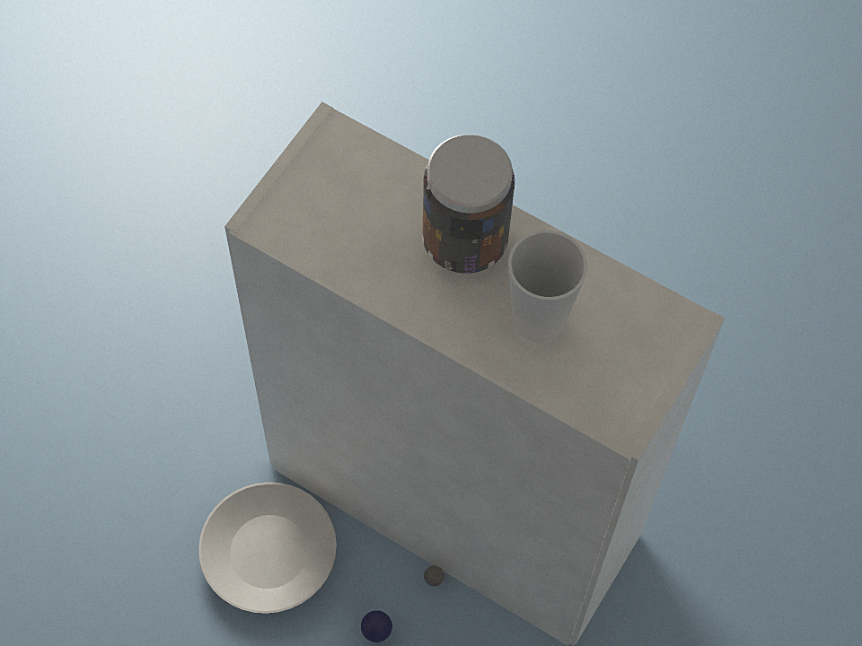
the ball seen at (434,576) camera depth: 2.12 metres
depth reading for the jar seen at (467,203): 1.51 metres
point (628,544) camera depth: 2.05 metres
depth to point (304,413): 1.95 metres
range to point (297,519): 2.17 metres
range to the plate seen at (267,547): 2.16 metres
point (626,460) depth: 1.55 metres
